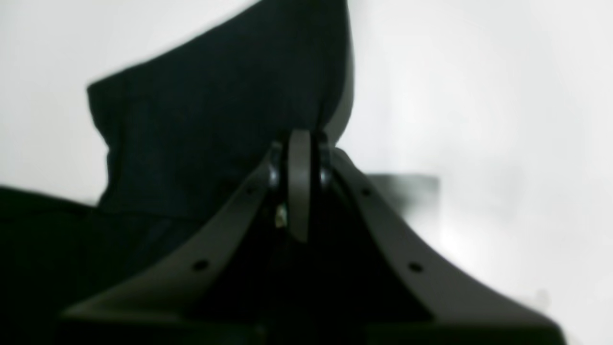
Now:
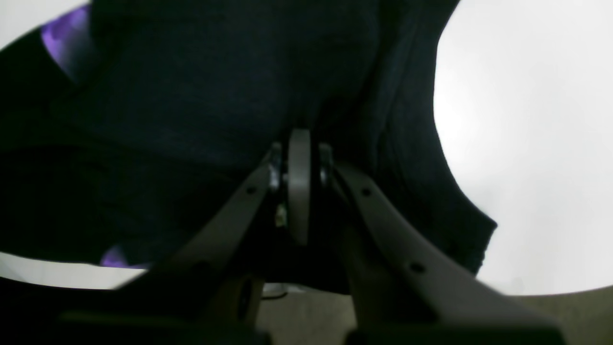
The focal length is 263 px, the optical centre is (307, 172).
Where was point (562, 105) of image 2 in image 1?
out of view
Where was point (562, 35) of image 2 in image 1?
out of view
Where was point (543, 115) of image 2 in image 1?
out of view
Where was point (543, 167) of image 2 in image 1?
out of view
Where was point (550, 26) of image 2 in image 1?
out of view
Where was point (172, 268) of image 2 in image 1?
on the gripper
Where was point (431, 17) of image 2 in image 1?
out of view
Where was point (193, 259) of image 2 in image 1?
on the gripper
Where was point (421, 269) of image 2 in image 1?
on the gripper
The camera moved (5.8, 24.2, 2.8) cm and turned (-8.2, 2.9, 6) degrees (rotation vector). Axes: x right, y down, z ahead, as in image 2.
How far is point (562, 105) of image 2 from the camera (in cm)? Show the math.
Same point in image 1: out of view, so can't triangulate
Depth ≈ 12.3 cm
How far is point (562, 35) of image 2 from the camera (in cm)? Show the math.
Same point in image 1: out of view, so can't triangulate
Depth ≈ 11.8 cm
